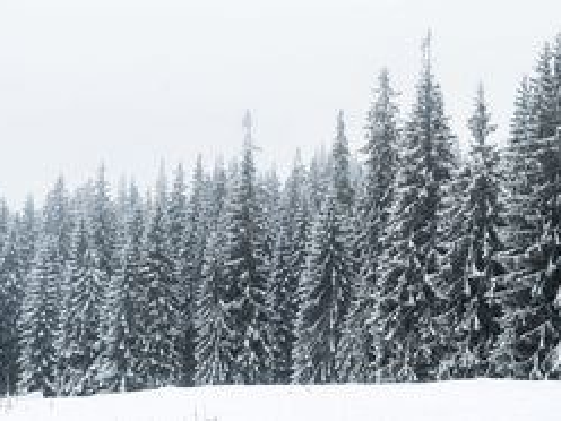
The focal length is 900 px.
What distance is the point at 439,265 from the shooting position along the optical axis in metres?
36.3

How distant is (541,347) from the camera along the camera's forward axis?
100 ft

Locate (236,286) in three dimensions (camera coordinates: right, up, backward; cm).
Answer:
(-256, -443, -5253)

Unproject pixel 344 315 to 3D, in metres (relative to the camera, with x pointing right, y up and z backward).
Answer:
(3.31, -5.39, -45.93)

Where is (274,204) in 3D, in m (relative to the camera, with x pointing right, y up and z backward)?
(-0.48, 0.50, -79.73)

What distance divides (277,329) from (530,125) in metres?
26.2

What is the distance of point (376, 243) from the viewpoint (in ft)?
139

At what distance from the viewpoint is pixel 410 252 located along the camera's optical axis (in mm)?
37861

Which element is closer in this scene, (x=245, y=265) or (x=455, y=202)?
(x=455, y=202)

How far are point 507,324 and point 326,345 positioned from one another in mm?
15980

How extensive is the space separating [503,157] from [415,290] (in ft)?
21.7

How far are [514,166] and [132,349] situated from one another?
30134 mm

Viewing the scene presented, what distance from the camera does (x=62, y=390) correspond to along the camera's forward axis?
59235 millimetres

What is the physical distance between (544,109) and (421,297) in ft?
30.8

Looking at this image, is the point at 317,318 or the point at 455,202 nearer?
the point at 455,202

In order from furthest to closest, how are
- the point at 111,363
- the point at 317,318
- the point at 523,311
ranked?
1. the point at 111,363
2. the point at 317,318
3. the point at 523,311

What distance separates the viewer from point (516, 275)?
32.4 meters

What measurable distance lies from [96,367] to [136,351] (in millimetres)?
3183

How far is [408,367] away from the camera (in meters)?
37.1

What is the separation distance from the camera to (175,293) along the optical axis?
5831cm

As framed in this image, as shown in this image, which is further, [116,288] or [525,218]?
[116,288]

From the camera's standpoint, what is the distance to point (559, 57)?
33.1 meters

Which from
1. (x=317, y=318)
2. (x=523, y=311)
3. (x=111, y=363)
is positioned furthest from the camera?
(x=111, y=363)
